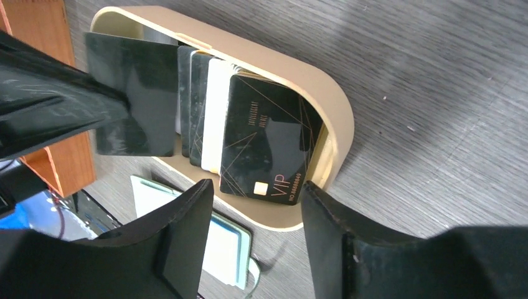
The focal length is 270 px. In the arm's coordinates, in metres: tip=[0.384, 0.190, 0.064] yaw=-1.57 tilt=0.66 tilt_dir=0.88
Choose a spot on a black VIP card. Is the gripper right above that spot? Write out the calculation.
Black VIP card: at (274, 123)
Where the gripper would land: (276, 166)
Error right in the image ~ -0.001 m
Error up in the image ~ 0.029 m
Image right, in the arm's axes = (cos(yaw), sin(yaw)) = (cos(-1.57), sin(-1.57)) = (0.001, -1.000)
Image up, in the arm's axes = (-sin(yaw), cos(yaw)) = (1.000, 0.001)
Move = error right * image right + error up * image up = -0.001 * (0.001, -1.000) + 0.029 * (1.000, 0.001) = (0.029, 0.001) m
Target = tip + move = (0.384, 0.190) + (0.029, 0.001) = (0.413, 0.191) m
Length of the move = sqrt(0.029**2 + 0.001**2) = 0.029 m
Lined up (within 0.02 m)? 0.029 >= 0.02, so no
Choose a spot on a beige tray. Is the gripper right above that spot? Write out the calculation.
Beige tray: at (117, 21)
Where the gripper would land: (276, 166)
Error right in the image ~ -0.122 m
Error up in the image ~ 0.080 m
Image right, in the arm's axes = (cos(yaw), sin(yaw)) = (cos(-1.57), sin(-1.57)) = (0.001, -1.000)
Image up, in the arm's axes = (-sin(yaw), cos(yaw)) = (1.000, 0.001)
Move = error right * image right + error up * image up = -0.122 * (0.001, -1.000) + 0.080 * (1.000, 0.001) = (0.080, 0.122) m
Target = tip + move = (0.384, 0.190) + (0.080, 0.122) = (0.464, 0.312) m
Length of the move = sqrt(0.080**2 + 0.122**2) = 0.146 m
Lined up (within 0.02 m)? 0.146 >= 0.02, so no
